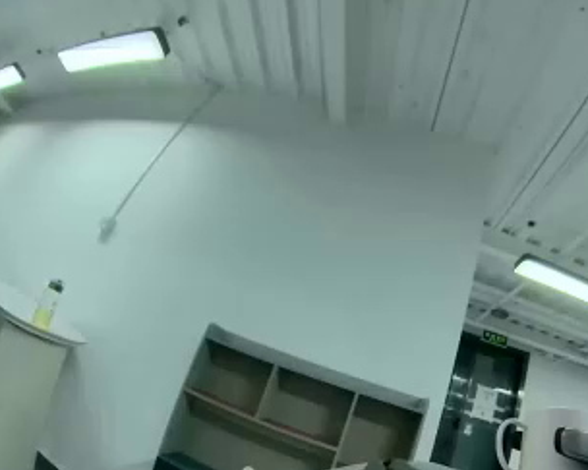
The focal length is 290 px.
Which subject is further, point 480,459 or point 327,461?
point 480,459

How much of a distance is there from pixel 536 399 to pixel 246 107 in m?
4.502

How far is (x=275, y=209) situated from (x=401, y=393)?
1046mm

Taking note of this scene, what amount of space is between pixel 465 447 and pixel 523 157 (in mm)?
3276

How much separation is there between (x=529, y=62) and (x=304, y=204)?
4.382 ft

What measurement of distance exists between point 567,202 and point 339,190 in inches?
61.55

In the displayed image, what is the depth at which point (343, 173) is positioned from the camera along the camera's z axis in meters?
1.593

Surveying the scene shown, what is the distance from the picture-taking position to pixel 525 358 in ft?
9.330

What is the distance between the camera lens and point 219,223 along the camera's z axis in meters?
1.541

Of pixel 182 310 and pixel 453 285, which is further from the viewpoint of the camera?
pixel 182 310

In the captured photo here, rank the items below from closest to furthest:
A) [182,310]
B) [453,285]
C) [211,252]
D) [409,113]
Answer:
1. [453,285]
2. [182,310]
3. [211,252]
4. [409,113]

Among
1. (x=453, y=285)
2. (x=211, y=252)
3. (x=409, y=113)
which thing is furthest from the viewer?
(x=409, y=113)

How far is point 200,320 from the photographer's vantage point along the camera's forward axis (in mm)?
1275

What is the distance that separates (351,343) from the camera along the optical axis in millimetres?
1098

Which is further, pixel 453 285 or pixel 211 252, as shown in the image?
pixel 211 252

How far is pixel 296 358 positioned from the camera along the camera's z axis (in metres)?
1.072

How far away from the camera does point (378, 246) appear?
1318 millimetres

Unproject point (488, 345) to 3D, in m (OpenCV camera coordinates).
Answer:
(2.518, 1.360, 3.053)

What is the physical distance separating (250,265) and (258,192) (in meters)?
0.429

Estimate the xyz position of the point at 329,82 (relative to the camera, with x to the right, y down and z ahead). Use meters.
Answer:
(0.162, -0.843, 1.602)

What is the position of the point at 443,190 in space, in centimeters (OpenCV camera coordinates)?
(77.3, -26.9, 144.7)

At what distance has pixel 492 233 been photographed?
6.720ft

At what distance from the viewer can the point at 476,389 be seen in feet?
9.175
